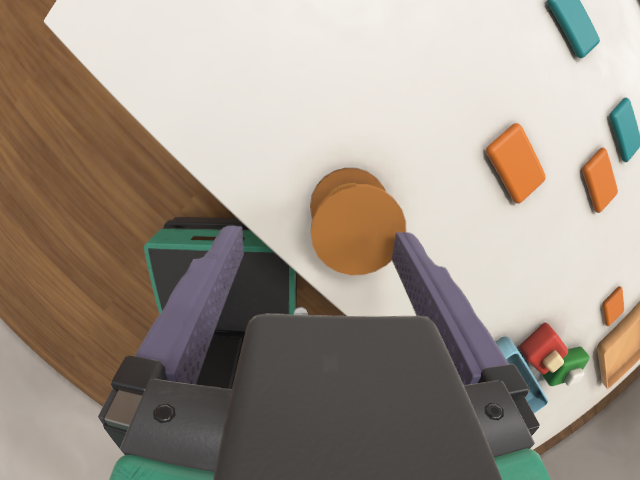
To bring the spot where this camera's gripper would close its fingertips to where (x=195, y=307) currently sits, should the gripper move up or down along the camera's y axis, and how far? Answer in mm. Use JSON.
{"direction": "down", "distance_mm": 21}

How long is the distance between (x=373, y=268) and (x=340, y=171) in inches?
2.72

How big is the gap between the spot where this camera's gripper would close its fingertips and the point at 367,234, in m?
0.032

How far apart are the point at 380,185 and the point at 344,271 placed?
68 millimetres

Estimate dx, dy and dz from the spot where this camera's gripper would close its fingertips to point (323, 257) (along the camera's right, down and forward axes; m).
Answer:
(0.003, 0.009, 0.019)

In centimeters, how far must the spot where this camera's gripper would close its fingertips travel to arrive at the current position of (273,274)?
62.6

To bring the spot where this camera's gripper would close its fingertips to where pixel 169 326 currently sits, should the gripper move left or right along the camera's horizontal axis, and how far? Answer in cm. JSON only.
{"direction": "left", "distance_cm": 4.5}

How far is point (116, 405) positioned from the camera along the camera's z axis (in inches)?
2.27

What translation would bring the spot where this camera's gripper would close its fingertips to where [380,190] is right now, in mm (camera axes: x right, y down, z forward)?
(34, -29, 3)

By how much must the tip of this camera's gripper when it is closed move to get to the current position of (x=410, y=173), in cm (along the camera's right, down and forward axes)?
(6.5, -4.9, 5.0)

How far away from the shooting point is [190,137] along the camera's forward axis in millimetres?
202

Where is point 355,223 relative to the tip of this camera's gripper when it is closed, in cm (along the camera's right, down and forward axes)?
(2.1, -1.1, 1.1)

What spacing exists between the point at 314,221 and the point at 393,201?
0.150ft

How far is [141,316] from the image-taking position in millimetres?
1125

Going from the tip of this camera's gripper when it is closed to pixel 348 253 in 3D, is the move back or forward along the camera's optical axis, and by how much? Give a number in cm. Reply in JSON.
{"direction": "forward", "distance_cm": 1.9}

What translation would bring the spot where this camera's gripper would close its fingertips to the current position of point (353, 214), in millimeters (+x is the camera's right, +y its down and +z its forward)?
(19, -16, 9)

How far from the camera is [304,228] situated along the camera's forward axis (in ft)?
0.768

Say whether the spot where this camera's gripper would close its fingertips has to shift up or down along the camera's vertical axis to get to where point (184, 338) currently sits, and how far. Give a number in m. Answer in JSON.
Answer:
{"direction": "down", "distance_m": 0.027}

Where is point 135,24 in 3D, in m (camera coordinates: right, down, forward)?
(-0.130, -0.152, 0.163)

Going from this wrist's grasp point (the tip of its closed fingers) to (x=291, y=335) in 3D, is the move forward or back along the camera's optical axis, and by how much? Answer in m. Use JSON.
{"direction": "back", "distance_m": 0.124}
